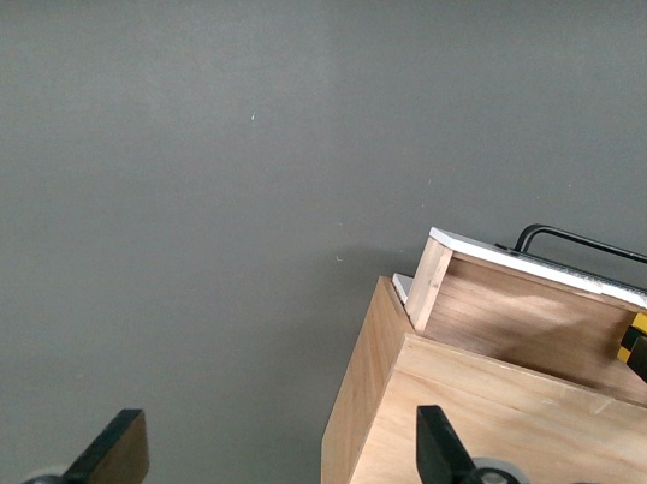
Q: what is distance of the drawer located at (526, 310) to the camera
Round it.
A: 46 cm.
